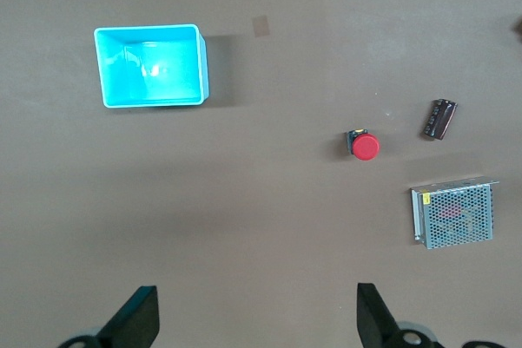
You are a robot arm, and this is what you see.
In the wrist cam, what up/down offset separates the end effector's pointing axis from the red cap?
Answer: 5.9 centimeters up.
What side-to-side motion aligns the claw with the red cap?
Answer: 13.3 centimeters to the right.
If the gripper moves 20 centimeters in the direction it points, is it still short of the red cap, or not? Yes or no?
Answer: Yes.
